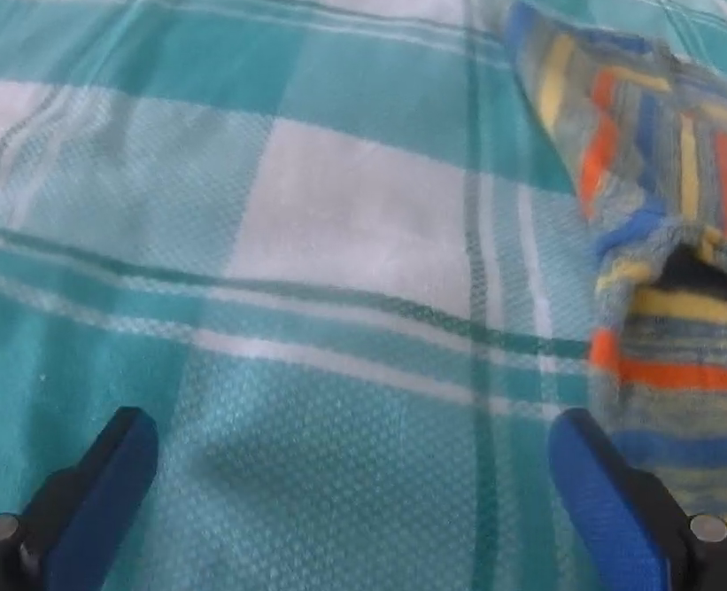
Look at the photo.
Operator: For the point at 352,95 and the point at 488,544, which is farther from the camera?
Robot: the point at 352,95
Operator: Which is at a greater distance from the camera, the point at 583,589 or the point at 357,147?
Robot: the point at 357,147
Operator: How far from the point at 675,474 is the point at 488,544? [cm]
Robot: 5.9cm
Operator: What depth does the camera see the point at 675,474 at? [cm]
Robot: 13.0cm
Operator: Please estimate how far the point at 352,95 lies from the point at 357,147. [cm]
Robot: 3.1cm
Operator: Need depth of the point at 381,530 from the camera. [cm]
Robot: 11.7cm
